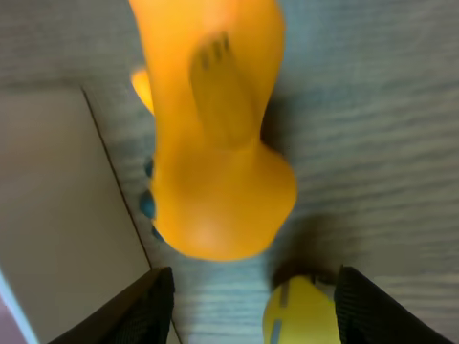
L/R of the orange toy w.r.t. gripper: left
gripper-frame up/down to the orange toy (mm; positive means down): -17
the orange toy forward separation from fingertips along the gripper's axis (mm): 37
